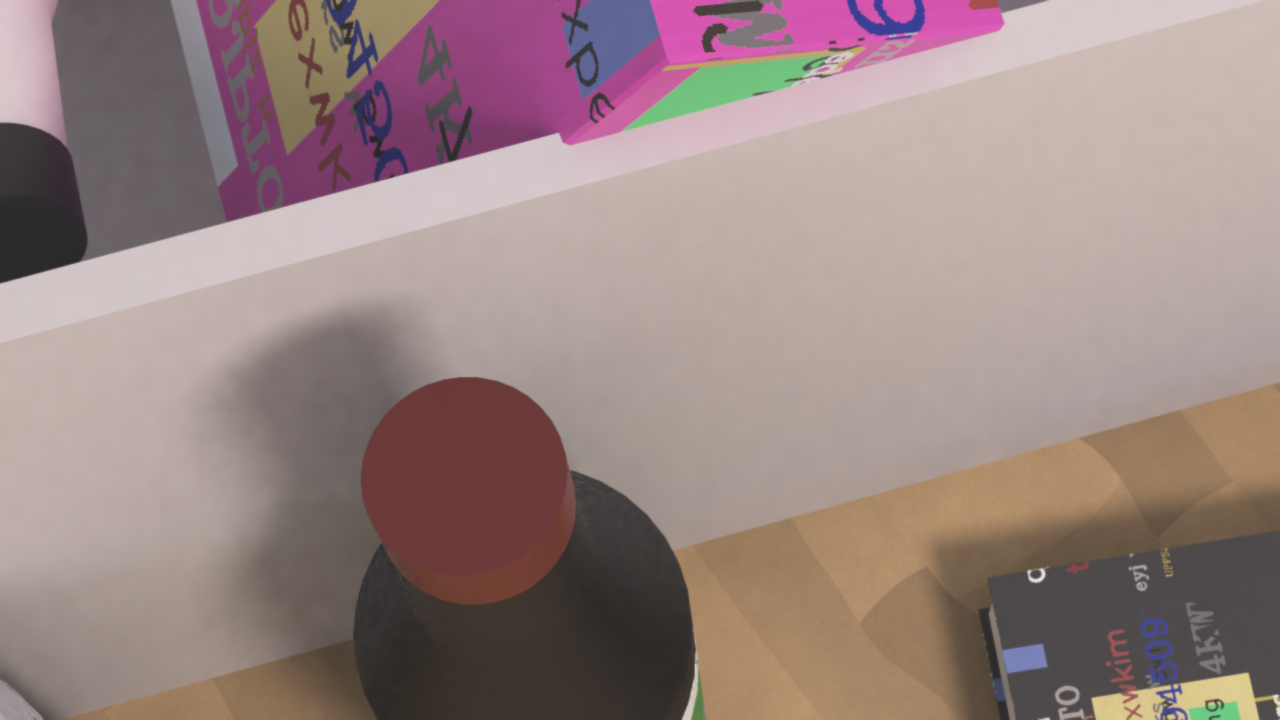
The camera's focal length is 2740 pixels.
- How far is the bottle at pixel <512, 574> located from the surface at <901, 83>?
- They're about 9.9 centimeters apart.
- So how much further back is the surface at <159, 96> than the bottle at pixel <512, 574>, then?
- My estimate is 27.4 centimeters.
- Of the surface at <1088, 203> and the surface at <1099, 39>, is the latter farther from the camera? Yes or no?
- no
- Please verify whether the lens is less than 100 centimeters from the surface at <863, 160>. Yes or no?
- yes
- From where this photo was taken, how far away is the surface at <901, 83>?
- It's roughly 42.4 centimeters from the lens.
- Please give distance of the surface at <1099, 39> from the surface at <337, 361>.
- Somewhere around 13.7 centimeters.
